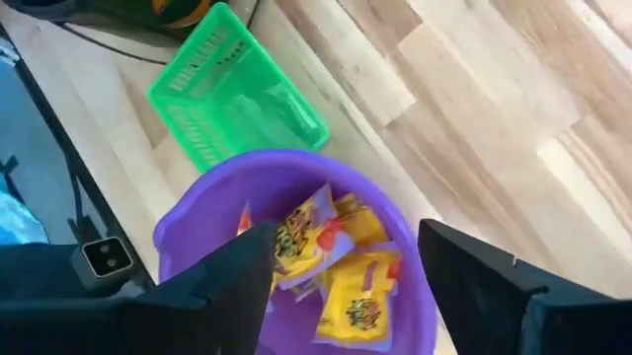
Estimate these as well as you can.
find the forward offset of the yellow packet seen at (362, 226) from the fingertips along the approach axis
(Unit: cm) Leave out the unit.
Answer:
11.1
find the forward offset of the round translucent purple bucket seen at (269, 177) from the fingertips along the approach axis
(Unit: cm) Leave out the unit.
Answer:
9.5
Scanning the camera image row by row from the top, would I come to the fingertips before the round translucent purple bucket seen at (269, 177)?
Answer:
no
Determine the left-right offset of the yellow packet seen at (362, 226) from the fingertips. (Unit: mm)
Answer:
19 right
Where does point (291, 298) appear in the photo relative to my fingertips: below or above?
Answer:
below
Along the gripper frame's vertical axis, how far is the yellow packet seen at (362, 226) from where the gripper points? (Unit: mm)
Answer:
59 down
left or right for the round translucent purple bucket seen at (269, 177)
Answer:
left
